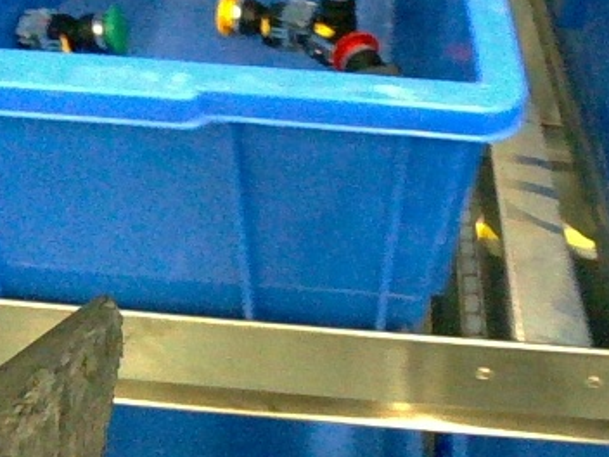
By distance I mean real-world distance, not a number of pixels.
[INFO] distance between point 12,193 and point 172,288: 9 centimeters
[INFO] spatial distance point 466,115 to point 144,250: 18 centimeters
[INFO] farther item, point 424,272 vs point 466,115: point 424,272
